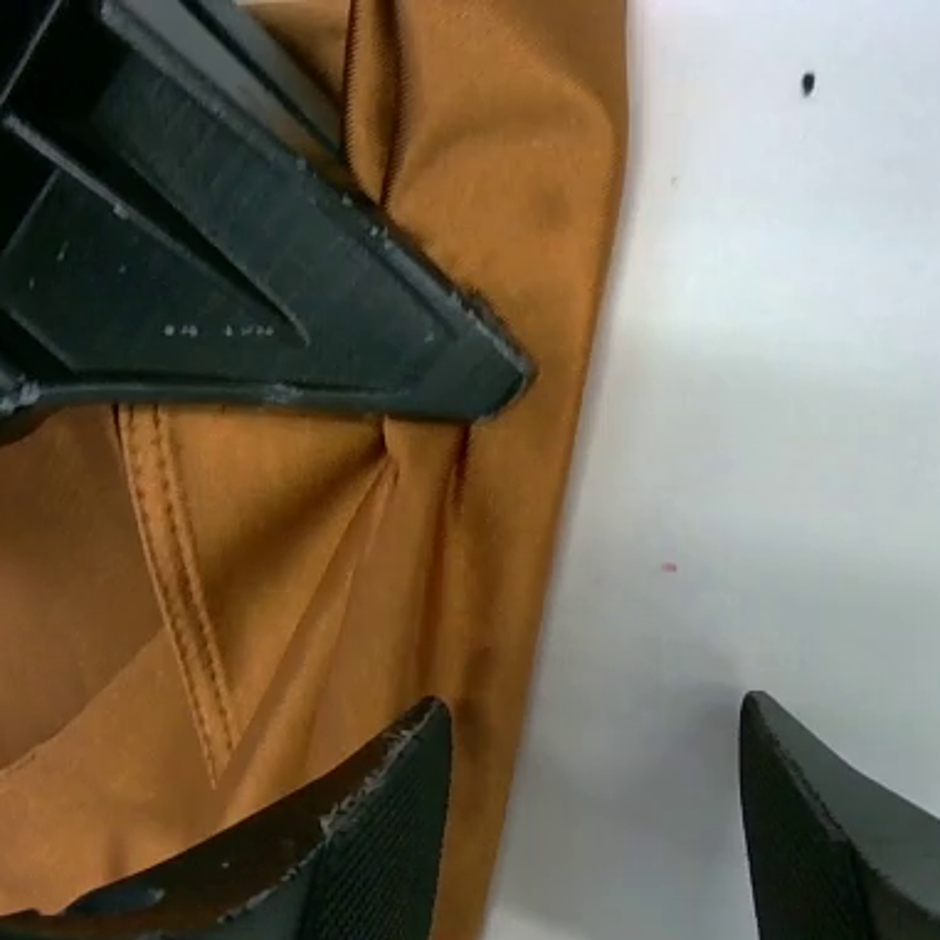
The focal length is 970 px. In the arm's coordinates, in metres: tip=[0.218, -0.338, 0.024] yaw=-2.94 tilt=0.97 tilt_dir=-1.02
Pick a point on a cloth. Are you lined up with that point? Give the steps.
Cloth: pixel (201, 598)
Spot straight below the gripper: (625, 708)
Error right in the image ≈ -0.072 m
Error up in the image ≈ 0.019 m
Image right, in the arm's axes = (cos(yaw), sin(yaw)) = (cos(-2.94), sin(-2.94)) = (-0.980, -0.200)
Image up, in the arm's axes = (-sin(yaw), cos(yaw)) = (0.200, -0.980)
Move = error right × image right + error up × image up = -0.072 × (-0.980, -0.200) + 0.019 × (0.200, -0.980) = (0.074, -0.004) m
Target = tip + move = (0.218, -0.338) + (0.074, -0.004) = (0.292, -0.342) m
Length of the move = √(0.074² + (-0.004)²) = 0.074 m
Lined up (within 0.02 m)? 0.074 ≥ 0.02, so no
